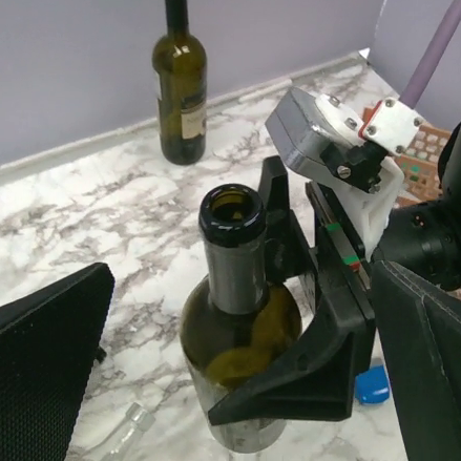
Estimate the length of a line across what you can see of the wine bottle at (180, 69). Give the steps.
Real size ~ 7.0 cm
Edge pixels: (153, 69), (206, 69)
Apparent size = 206 - 153 = 53 px
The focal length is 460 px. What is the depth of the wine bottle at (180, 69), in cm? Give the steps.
Distance = focal length * real size / apparent size = 460 * 7.0 / 53 = 60.8 cm
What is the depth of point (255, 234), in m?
0.20
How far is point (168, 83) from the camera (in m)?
0.61
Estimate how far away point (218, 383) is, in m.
0.26
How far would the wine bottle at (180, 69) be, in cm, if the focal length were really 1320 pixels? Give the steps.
Distance = focal length * real size / apparent size = 1320 * 7.0 / 53 = 174.3 cm
